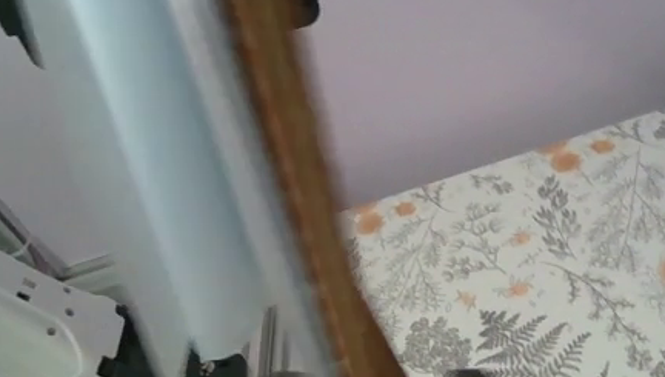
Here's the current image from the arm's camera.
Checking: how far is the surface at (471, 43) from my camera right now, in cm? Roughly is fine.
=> 64
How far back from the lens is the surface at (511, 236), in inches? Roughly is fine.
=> 23
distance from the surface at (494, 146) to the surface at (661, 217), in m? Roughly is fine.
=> 0.21
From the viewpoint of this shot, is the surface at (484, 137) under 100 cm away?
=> yep
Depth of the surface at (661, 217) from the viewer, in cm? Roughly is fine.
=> 54
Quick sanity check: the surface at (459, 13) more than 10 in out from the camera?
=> yep
